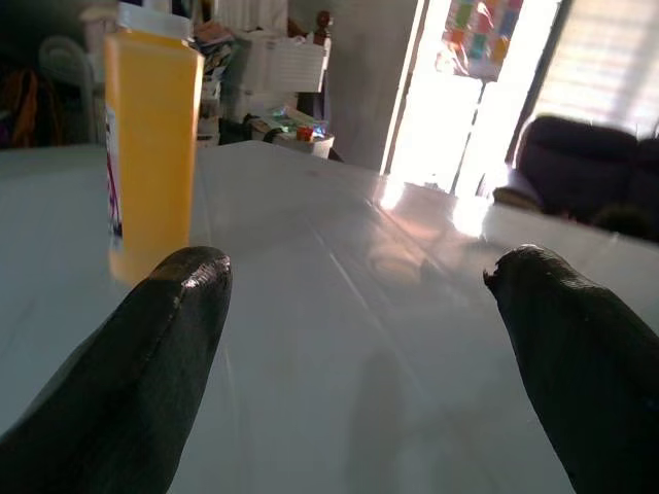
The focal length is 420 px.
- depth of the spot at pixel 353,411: 20.0 cm.
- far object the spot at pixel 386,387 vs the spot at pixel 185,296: The spot at pixel 386,387.
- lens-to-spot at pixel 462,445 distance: 19.3 cm.
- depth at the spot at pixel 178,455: 7.4 cm.
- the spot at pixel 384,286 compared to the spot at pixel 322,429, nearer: The spot at pixel 322,429.
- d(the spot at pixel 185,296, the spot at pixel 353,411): 14.9 cm.
